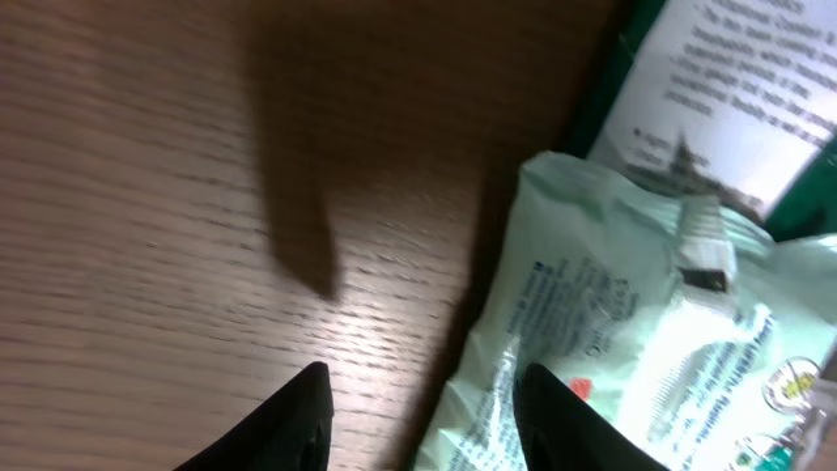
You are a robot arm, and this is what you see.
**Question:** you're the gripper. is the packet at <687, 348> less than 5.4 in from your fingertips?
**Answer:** Yes

